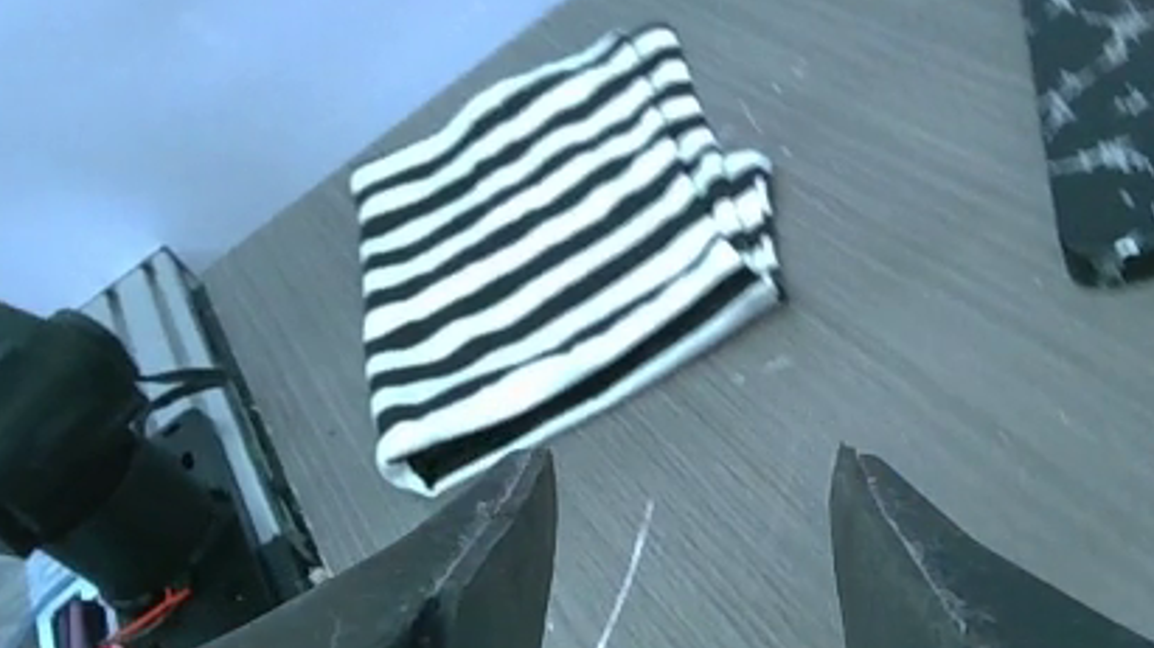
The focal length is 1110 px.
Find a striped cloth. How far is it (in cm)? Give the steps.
Pixel: (568, 239)
Edge pixels: (365, 346), (726, 152)
Apparent size = √((726 - 365)² + (346 - 152)²) = 410 px
Physical size ≈ 20.3 cm
Distance from the camera = focal length × physical size / apparent size = 1110 × 20.3 / 410 = 55.0 cm
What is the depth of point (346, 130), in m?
0.771
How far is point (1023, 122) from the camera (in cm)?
48.1
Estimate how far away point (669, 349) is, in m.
0.462
